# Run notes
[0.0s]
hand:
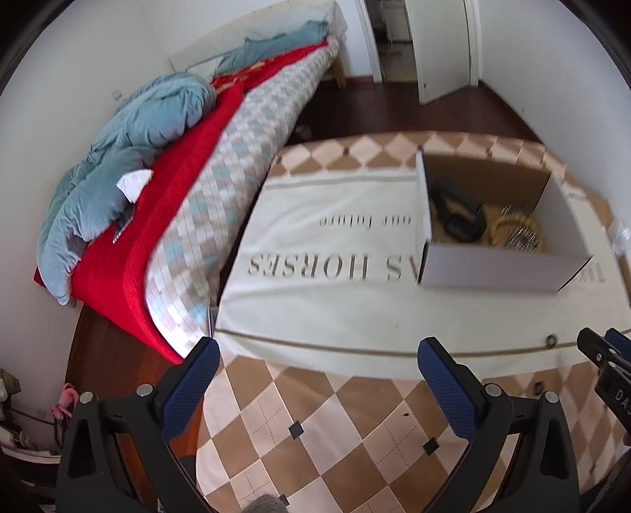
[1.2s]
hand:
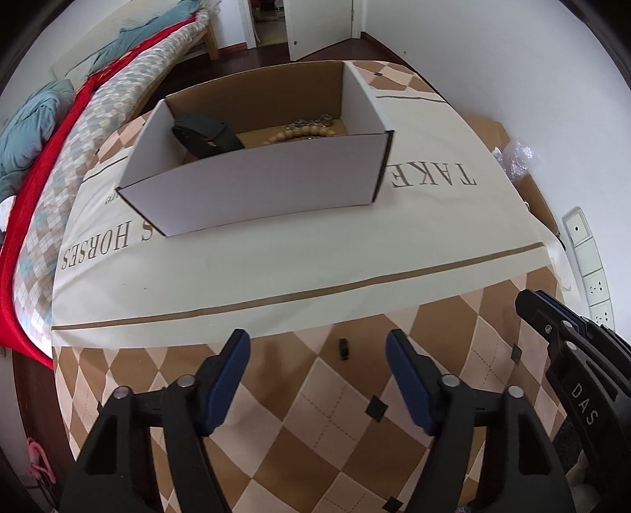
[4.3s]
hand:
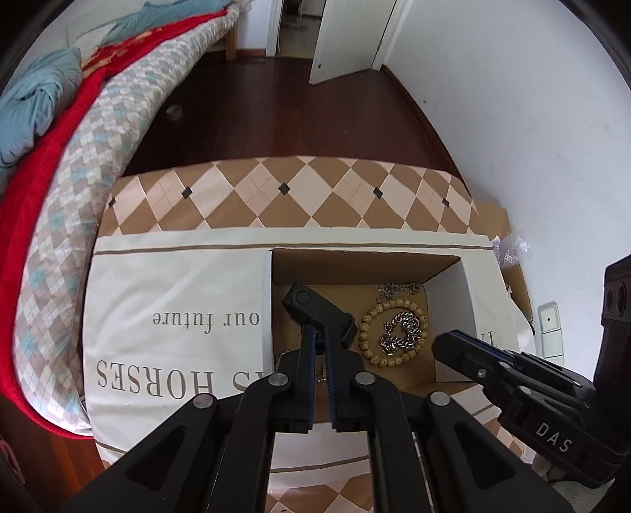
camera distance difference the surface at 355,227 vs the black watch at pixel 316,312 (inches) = 3.9
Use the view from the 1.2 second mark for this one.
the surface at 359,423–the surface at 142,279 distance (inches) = 7.9
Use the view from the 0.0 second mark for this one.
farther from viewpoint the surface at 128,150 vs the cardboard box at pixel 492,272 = surface at 128,150
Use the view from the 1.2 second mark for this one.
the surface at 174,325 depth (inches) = 6.0
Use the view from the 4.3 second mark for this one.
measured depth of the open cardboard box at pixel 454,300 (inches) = 8.3
